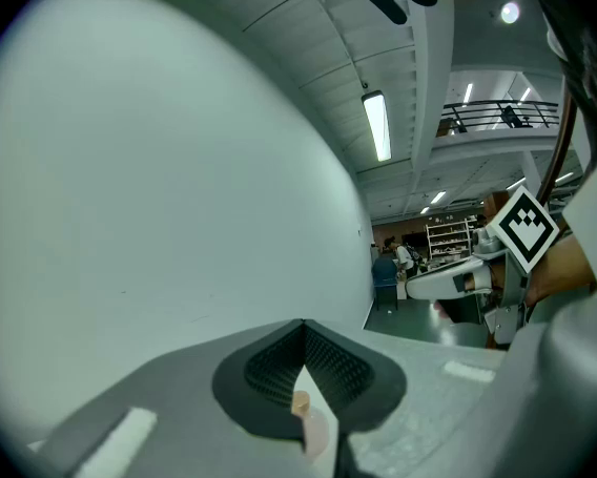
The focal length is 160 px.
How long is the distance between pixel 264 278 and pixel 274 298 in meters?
0.088

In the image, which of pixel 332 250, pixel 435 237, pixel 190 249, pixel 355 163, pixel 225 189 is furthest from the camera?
pixel 435 237

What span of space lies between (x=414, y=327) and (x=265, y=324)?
191.3cm

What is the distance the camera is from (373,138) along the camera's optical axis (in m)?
1.421

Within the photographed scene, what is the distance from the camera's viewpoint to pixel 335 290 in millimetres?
1046

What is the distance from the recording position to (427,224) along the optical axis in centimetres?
400.7

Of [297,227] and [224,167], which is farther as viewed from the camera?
[297,227]

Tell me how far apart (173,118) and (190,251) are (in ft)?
1.215

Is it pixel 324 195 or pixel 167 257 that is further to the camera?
pixel 324 195

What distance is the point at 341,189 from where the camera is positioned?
1588 millimetres

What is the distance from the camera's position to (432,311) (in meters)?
1.675

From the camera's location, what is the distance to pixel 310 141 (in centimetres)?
111.0

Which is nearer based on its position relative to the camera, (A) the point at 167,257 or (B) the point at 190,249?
(A) the point at 167,257

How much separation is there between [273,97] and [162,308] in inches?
44.23

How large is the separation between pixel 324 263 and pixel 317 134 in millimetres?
1165

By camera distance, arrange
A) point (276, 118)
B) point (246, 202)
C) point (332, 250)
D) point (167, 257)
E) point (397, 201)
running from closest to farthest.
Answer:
point (167, 257) → point (246, 202) → point (276, 118) → point (332, 250) → point (397, 201)

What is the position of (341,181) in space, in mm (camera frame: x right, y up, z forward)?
(471, 643, 1669)

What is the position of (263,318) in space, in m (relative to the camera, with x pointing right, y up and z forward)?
(-0.114, -0.260, 0.477)

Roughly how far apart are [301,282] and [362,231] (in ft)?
5.911

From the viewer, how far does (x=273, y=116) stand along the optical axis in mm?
730

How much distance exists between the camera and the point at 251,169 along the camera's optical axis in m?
0.547

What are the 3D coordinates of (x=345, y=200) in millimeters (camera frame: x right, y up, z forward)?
(506, 423, 1655)

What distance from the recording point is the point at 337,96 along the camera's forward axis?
124.4 cm
